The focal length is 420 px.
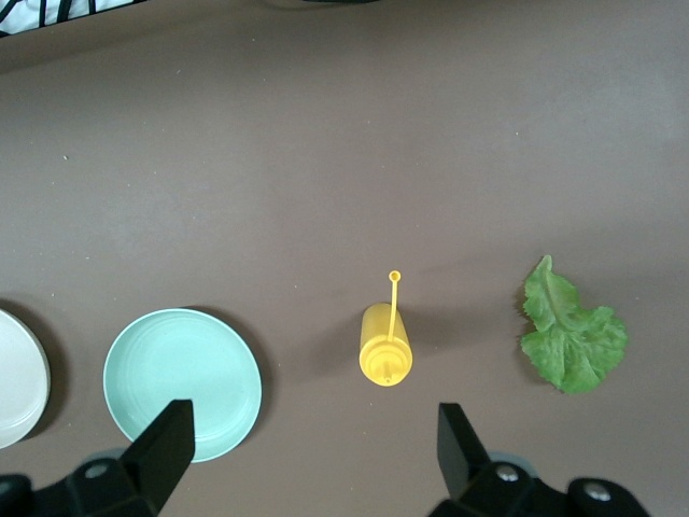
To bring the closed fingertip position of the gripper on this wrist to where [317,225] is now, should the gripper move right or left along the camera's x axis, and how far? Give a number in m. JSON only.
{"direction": "left", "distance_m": 0.026}

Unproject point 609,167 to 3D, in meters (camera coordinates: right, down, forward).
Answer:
(0.307, -0.108, 0.483)

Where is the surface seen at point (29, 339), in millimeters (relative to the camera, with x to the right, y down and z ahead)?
(-400, 100, 519)

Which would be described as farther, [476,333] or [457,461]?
[476,333]

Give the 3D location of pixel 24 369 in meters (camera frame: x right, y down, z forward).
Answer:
(-0.416, 0.141, 0.531)

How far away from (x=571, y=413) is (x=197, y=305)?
0.489 meters

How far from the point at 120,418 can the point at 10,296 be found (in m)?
0.214

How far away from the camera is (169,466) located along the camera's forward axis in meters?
0.129

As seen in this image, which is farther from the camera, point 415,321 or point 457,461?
point 415,321

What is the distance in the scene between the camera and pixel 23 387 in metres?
0.533

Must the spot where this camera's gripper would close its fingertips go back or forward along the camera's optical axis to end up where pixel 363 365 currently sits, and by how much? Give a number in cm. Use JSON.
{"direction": "forward", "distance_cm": 21.4}

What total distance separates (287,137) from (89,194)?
25.9cm

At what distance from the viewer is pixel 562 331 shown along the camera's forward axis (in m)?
0.491

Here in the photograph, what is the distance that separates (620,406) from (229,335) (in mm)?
495

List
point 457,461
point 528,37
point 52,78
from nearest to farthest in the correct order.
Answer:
1. point 457,461
2. point 528,37
3. point 52,78

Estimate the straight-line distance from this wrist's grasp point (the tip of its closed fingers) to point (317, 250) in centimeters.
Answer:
35.4

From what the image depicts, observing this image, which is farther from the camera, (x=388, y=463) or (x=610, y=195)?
(x=388, y=463)

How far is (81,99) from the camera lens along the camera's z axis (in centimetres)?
50.3

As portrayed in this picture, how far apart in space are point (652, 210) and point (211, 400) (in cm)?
58.7

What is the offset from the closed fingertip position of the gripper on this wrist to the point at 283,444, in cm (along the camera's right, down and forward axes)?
(-7.2, 18.0, 37.7)

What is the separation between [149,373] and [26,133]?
0.335 m

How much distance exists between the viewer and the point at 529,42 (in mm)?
471

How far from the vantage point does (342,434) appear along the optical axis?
53.6 centimetres

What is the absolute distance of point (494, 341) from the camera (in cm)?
51.3

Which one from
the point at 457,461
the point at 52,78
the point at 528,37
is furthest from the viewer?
the point at 52,78

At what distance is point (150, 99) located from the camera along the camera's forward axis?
49.9 cm

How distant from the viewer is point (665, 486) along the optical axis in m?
0.523
